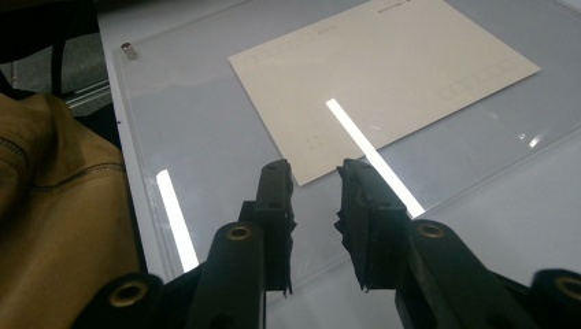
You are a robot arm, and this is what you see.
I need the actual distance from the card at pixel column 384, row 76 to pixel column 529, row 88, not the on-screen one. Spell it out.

four inches

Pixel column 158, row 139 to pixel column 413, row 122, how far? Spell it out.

seven inches

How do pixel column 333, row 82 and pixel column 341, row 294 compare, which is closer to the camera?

pixel column 341, row 294

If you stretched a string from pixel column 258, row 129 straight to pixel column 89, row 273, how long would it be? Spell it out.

six inches

